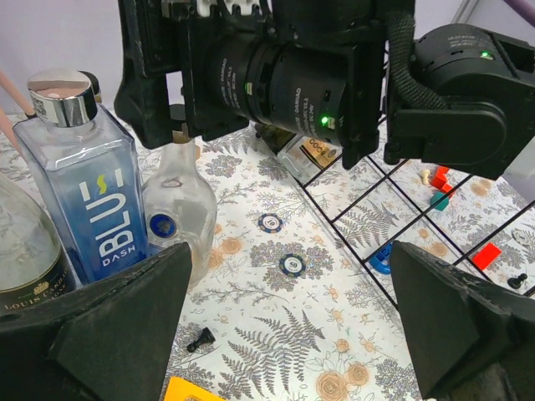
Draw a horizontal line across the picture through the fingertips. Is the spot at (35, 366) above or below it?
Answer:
Below.
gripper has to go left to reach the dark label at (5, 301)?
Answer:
Yes.
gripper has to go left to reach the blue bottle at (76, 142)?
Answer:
Yes.
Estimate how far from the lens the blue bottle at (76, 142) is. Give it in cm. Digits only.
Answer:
23.5
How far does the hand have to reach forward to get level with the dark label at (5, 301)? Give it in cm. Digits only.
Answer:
6.1
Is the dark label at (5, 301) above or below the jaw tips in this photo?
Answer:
Below.
